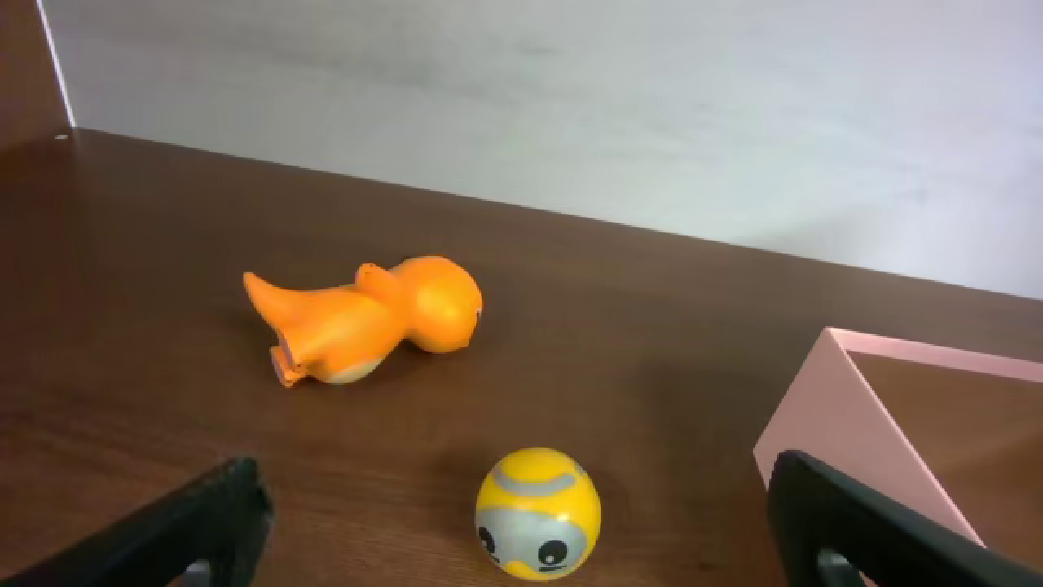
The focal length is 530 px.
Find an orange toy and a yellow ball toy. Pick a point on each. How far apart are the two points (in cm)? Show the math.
Orange toy: at (343, 325), depth ≈ 30.6 cm
Yellow ball toy: at (538, 511), depth ≈ 22.5 cm
Offset across the image ≈ 13.4 cm
Depth offset = 30.6 - 22.5 = 8.1 cm
Total distance = √(offset across the image² + depth offset²) = √(13.4² + 8.1²) = 15.7 cm
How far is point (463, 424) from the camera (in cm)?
32.5
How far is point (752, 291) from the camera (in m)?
0.539
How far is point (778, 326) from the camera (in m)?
0.487
